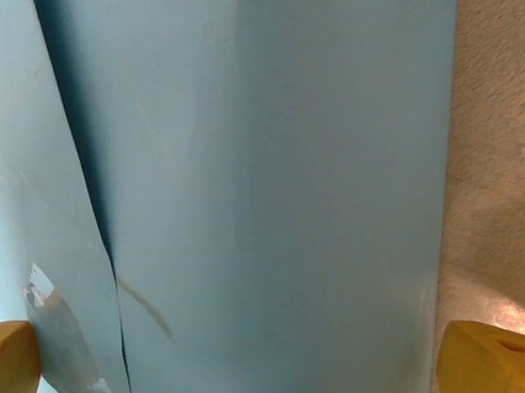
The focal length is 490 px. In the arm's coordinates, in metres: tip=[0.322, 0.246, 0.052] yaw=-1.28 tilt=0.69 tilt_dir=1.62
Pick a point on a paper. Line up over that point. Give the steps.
Paper: pixel (263, 123)
Going straight down, the gripper lands at: (239, 343)
Error right in the image ≈ 0.008 m
Error up in the image ≈ 0.045 m
Image right, in the arm's axes = (cos(yaw), sin(yaw)) = (cos(-1.28), sin(-1.28)) = (0.287, -0.958)
Image up, in the arm's axes = (-sin(yaw), cos(yaw)) = (0.958, 0.287)
Move = error right × image right + error up × image up = 0.008 × (0.287, -0.958) + 0.045 × (0.958, 0.287) = (0.045, 0.005) m
New position = tip + move = (0.322, 0.246) + (0.045, 0.005) = (0.367, 0.251) m
Distance to move = √(0.045² + 0.005²) = 0.045 m
Lined up before moving (within 0.02 m)? 0.045 ≥ 0.02, so no
